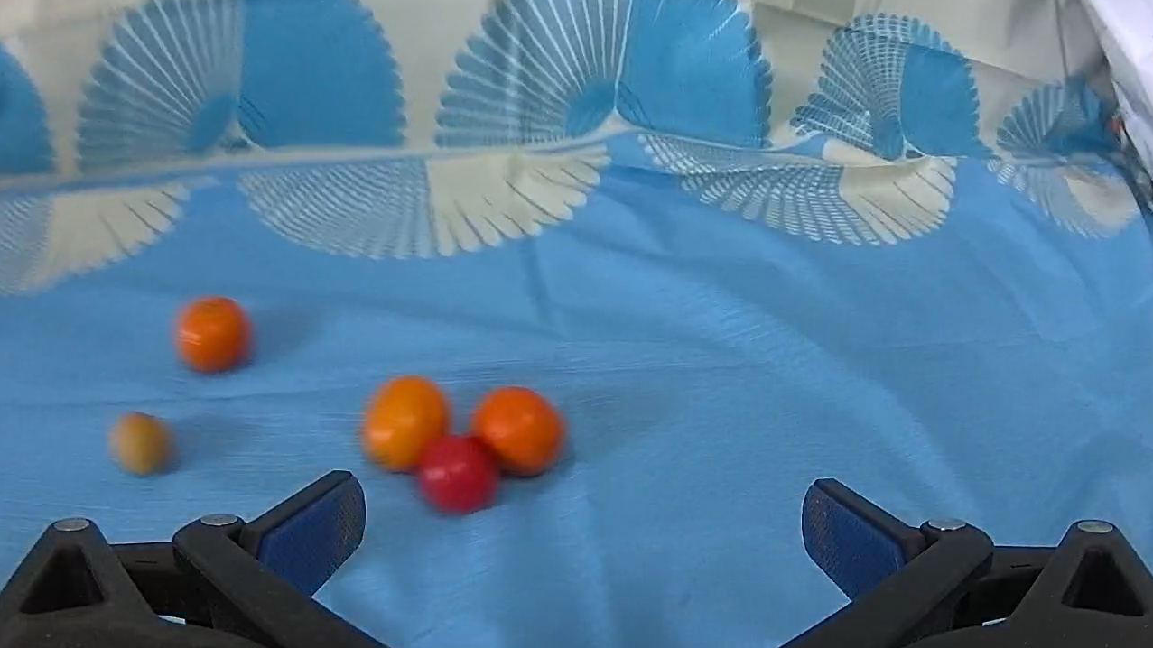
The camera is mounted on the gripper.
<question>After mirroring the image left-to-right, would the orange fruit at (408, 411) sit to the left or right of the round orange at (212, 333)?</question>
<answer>Left.</answer>
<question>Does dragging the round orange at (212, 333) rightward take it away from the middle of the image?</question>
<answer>No.</answer>
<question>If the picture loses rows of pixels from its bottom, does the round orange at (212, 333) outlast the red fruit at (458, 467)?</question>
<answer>Yes.</answer>
